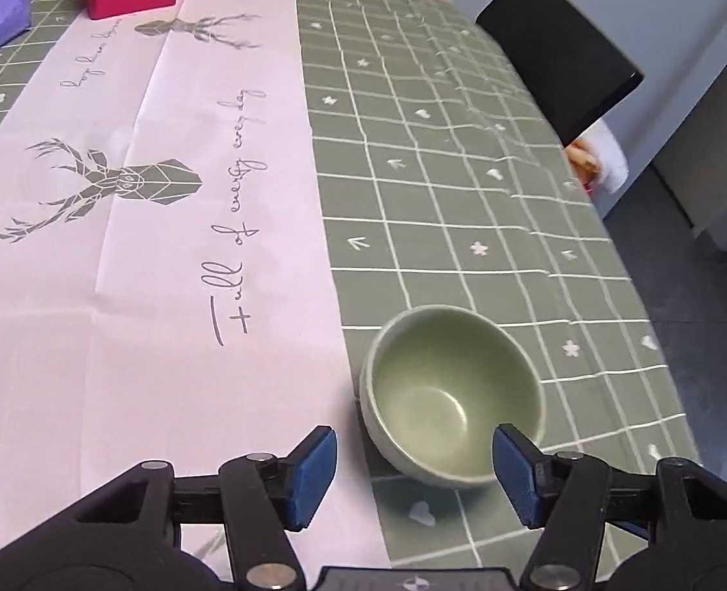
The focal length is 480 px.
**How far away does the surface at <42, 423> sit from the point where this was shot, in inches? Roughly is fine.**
About 8 inches.

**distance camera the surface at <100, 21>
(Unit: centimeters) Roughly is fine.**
Around 46 centimeters.

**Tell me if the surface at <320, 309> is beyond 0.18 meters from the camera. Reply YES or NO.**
YES

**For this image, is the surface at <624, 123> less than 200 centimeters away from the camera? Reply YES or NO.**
YES

